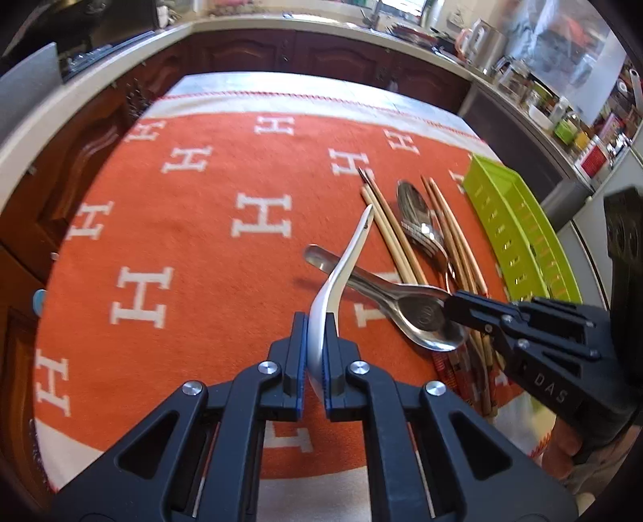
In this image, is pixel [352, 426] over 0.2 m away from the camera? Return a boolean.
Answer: False
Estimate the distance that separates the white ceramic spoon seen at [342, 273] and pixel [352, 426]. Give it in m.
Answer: 0.095
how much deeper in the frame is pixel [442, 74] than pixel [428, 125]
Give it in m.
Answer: 0.329
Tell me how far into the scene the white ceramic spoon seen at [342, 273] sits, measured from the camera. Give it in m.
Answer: 0.136
